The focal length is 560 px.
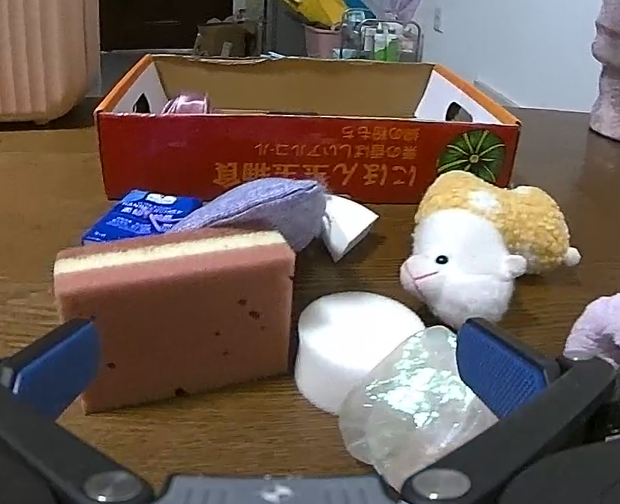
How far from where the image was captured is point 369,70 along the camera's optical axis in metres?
0.598

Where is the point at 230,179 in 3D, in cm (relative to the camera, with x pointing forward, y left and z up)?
(41.1, 5.9, 5.3)

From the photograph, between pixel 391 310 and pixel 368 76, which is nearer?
pixel 391 310

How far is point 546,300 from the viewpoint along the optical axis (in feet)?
1.093

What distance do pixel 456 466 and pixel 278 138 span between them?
348 millimetres

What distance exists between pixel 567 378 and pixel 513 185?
0.428m

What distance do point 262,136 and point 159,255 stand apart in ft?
0.637

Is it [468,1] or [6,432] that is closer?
[6,432]

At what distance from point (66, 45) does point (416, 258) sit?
1.409ft

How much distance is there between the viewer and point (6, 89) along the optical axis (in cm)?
51.1

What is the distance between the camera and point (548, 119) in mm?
688

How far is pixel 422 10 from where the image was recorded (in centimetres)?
200.3

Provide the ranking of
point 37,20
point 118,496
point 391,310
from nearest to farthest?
1. point 118,496
2. point 391,310
3. point 37,20

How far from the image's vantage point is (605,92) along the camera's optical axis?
25.14 inches

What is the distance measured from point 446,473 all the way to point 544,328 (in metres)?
0.269

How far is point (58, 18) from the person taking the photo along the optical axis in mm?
487

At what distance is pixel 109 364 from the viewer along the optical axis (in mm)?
223

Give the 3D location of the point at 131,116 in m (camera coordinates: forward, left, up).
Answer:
(0.377, 0.127, 0.094)

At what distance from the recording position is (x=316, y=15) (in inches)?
101.01

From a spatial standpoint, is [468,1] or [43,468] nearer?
[43,468]

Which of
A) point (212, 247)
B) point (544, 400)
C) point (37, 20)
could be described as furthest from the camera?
point (37, 20)

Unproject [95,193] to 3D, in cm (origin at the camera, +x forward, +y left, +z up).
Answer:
(42.2, 17.0, 4.4)

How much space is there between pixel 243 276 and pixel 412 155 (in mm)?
228
